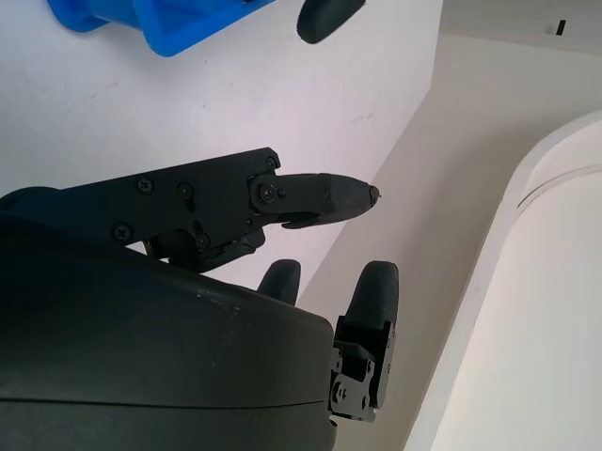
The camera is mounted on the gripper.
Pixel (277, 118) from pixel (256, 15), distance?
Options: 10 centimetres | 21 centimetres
10 centimetres
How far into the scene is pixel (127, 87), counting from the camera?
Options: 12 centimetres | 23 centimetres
23 centimetres
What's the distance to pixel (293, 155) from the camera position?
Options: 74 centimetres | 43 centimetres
43 centimetres
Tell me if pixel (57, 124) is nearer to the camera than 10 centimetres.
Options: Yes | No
No
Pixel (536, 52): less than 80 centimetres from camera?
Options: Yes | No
No
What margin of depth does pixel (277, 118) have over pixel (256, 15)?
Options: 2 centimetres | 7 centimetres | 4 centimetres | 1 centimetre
7 centimetres
